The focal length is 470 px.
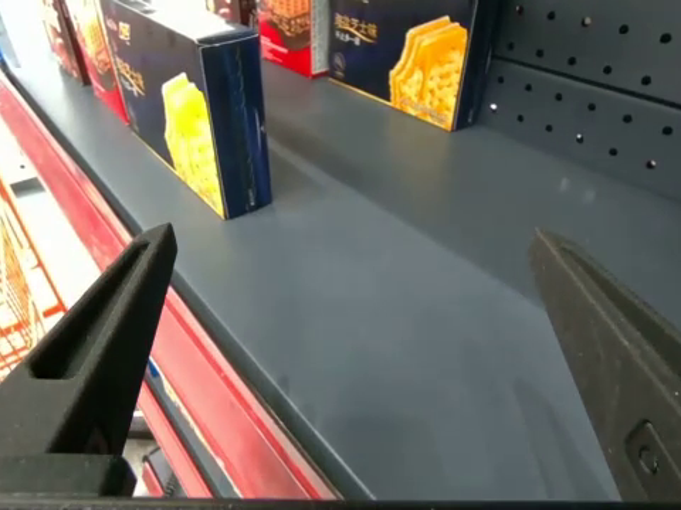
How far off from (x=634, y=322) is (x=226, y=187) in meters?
0.276

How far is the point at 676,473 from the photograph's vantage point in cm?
7.5

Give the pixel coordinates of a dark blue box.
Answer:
(210, 122)

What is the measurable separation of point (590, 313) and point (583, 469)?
0.136 meters

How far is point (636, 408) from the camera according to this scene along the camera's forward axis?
0.084m

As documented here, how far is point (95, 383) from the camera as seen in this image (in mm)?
77

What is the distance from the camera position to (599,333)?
9.5 centimetres

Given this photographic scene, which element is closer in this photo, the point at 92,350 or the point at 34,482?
the point at 34,482

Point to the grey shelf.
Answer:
(409, 312)

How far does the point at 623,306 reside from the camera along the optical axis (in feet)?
0.314

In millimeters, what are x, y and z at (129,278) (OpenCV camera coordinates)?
(-46, 5, 100)

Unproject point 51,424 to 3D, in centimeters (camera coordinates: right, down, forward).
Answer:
(-4.3, 2.5, 6.6)

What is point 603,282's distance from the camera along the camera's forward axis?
0.101 m

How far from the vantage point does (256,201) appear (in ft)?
1.130

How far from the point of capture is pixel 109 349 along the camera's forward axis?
0.272 feet

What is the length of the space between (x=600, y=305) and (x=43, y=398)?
104mm
